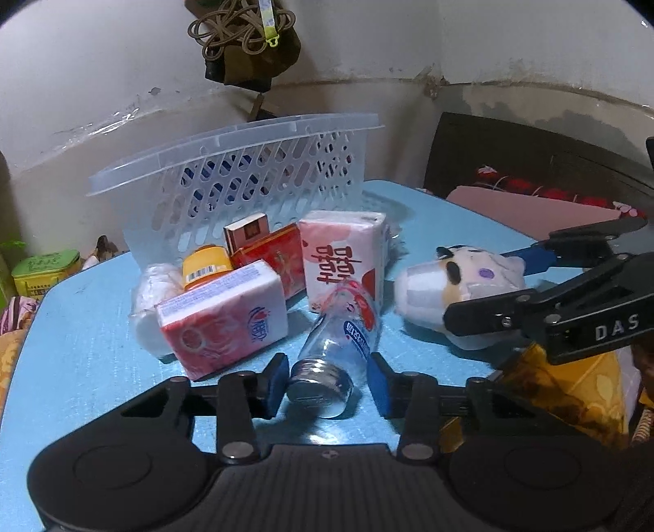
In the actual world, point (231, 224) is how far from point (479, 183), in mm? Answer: 997
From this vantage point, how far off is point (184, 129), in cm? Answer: 81.5
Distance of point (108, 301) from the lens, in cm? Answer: 25.8
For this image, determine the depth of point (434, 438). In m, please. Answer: 0.064
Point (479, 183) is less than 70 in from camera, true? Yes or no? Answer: yes
